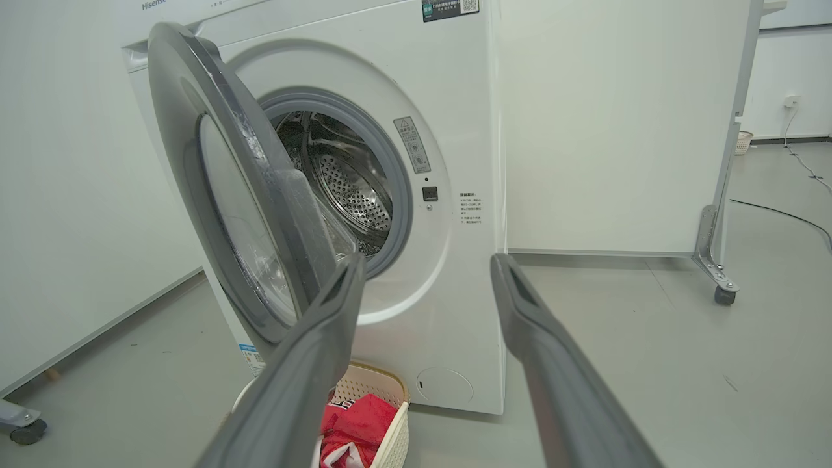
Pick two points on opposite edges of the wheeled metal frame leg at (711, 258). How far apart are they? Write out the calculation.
Real span ≈ 25.6 cm
Opposite edges: (700, 218), (724, 304)
Apparent span = sqrt((724 - 700)^2 + (304 - 218)^2) = 89 px
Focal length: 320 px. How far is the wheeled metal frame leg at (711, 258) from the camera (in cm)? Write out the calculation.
Depth = focal length * real span / apparent span = 320 * 25.6 / 89 = 92.0 cm
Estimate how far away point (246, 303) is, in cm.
51.6
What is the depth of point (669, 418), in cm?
59.4
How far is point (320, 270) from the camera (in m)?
0.255
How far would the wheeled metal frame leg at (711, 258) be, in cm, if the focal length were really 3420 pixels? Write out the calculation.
Depth = focal length * real span / apparent span = 3420 * 25.6 / 89 = 983.7 cm
